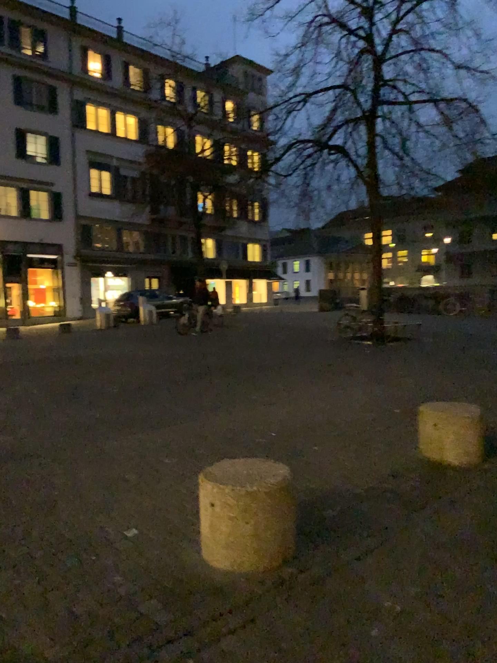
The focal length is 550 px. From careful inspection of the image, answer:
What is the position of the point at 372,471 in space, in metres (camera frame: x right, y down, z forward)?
(0.92, 1.08, 4.02)

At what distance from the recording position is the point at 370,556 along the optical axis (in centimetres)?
275

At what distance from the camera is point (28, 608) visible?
2.31 meters

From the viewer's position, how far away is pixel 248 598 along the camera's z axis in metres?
2.38

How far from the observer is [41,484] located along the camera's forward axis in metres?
3.80

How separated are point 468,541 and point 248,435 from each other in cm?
229

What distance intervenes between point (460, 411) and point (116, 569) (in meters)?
2.93

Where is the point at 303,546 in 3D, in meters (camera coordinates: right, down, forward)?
(0.29, 1.16, 2.87)

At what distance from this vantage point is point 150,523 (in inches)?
124

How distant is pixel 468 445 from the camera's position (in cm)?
428

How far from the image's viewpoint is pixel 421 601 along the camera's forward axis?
235 cm

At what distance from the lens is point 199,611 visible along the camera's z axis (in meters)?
2.28

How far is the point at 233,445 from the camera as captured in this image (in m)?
4.61

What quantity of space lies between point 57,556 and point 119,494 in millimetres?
838

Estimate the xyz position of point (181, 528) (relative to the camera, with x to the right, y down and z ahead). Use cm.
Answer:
(-37, 114, 308)
